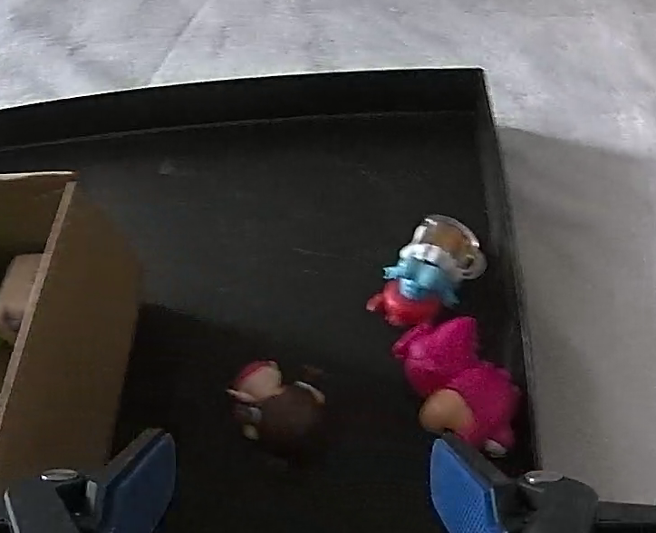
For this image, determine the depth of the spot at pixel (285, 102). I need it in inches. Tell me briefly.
Relative to the camera, the spot at pixel (285, 102) sits at a depth of 15.7 inches.
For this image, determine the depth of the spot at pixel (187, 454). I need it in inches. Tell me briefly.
Relative to the camera, the spot at pixel (187, 454) sits at a depth of 11.9 inches.
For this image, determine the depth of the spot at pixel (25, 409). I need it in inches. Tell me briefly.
Relative to the camera, the spot at pixel (25, 409) sits at a depth of 8.8 inches.
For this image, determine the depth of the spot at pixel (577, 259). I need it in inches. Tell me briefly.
Relative to the camera, the spot at pixel (577, 259) sits at a depth of 13.3 inches.
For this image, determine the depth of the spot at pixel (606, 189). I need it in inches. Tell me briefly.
Relative to the camera, the spot at pixel (606, 189) sits at a depth of 14.2 inches.
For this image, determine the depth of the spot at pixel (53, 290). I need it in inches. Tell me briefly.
Relative to the camera, the spot at pixel (53, 290) sits at a depth of 9.8 inches.
